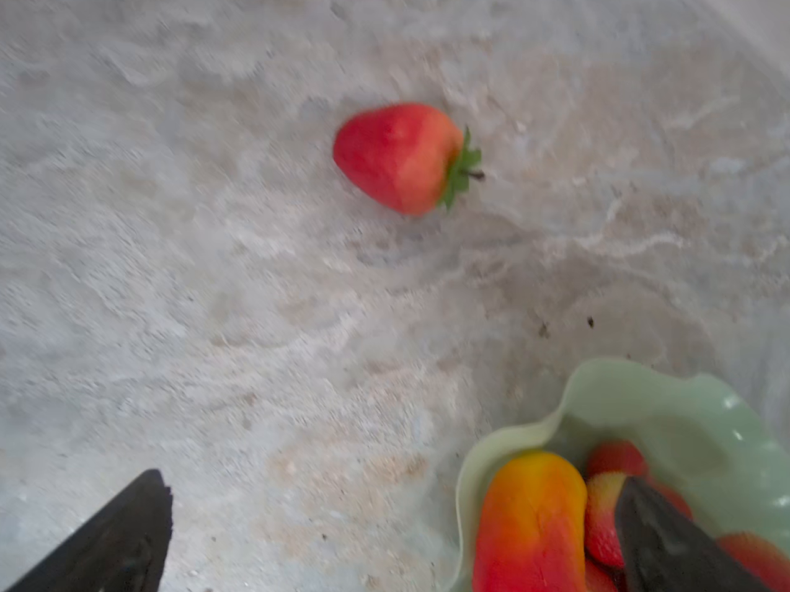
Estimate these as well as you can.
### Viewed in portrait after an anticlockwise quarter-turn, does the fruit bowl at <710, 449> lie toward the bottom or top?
top

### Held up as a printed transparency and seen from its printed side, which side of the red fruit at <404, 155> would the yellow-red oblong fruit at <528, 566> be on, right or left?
right

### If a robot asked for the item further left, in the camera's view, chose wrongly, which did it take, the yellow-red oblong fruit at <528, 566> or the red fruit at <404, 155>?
the yellow-red oblong fruit

